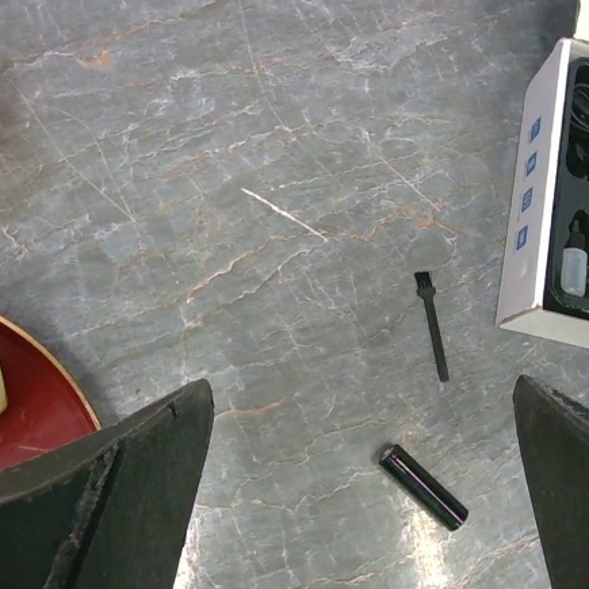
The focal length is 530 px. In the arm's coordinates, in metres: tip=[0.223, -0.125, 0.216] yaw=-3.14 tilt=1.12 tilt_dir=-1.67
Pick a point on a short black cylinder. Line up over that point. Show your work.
Short black cylinder: at (396, 461)
Spot straight below the gripper: (303, 428)
Offset right in the image ≈ 0.060 m
Offset up in the image ≈ -0.021 m
Image right, in the arm's axes = (cos(yaw), sin(yaw)) = (cos(-3.14), sin(-3.14)) = (-1.000, -0.002)
Image up, in the arm's axes = (-sin(yaw), cos(yaw)) = (0.002, -1.000)
Move = offset right × image right + offset up × image up = 0.060 × (-1.000, -0.002) + (-0.021) × (0.002, -1.000) = (-0.060, 0.021) m
Target = tip + move = (0.223, -0.125) + (-0.060, 0.021) = (0.163, -0.104) m
Distance to move = √((-0.060)² + 0.021²) = 0.064 m
Lined up already (within 0.02 m)? 0.064 ≥ 0.02, so no
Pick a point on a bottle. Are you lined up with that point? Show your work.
Bottle: at (573, 270)
Spot straight below the gripper: (303, 428)
Offset right in the image ≈ 0.172 m
Offset up in the image ≈ 0.102 m
Image right, in the arm's axes = (cos(yaw), sin(yaw)) = (cos(-3.14), sin(-3.14)) = (-1.000, -0.002)
Image up, in the arm's axes = (-sin(yaw), cos(yaw)) = (0.002, -1.000)
Move = offset right × image right + offset up × image up = 0.172 × (-1.000, -0.002) + 0.102 × (0.002, -1.000) = (-0.172, -0.102) m
Target = tip + move = (0.223, -0.125) + (-0.172, -0.102) = (0.051, -0.227) m
Distance to move = √((-0.172)² + (-0.102)²) = 0.200 m
Lined up (within 0.02 m)? 0.200 ≥ 0.02, so no
